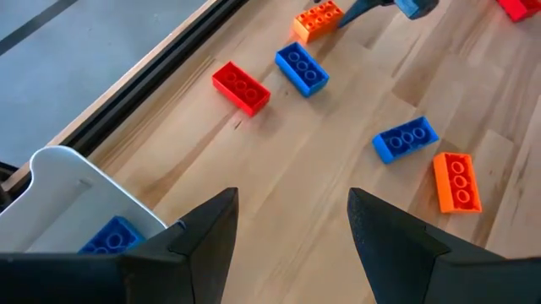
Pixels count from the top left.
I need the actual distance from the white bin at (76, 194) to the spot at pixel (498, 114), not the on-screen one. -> about 508 millimetres
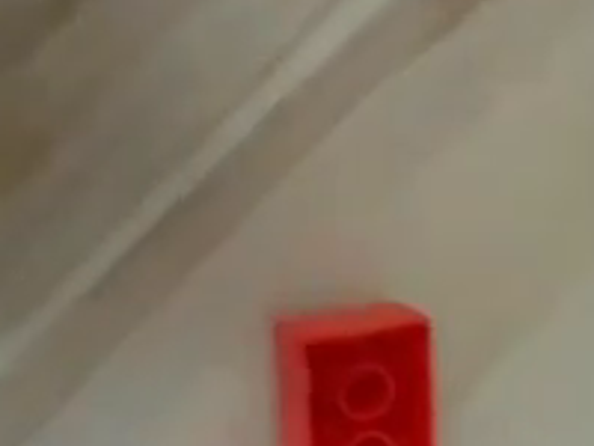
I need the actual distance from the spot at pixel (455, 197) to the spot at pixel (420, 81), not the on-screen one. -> about 30 millimetres
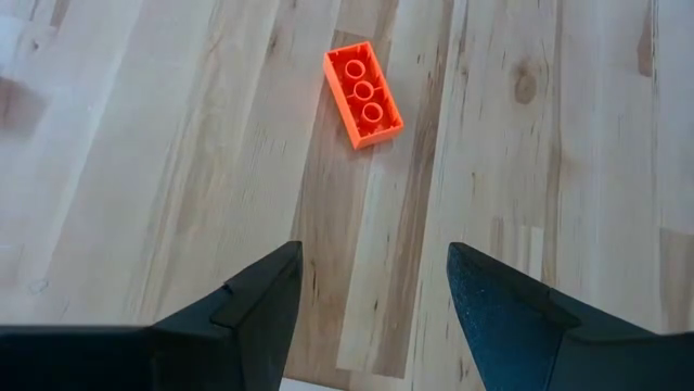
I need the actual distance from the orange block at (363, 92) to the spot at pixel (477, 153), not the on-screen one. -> about 95 millimetres
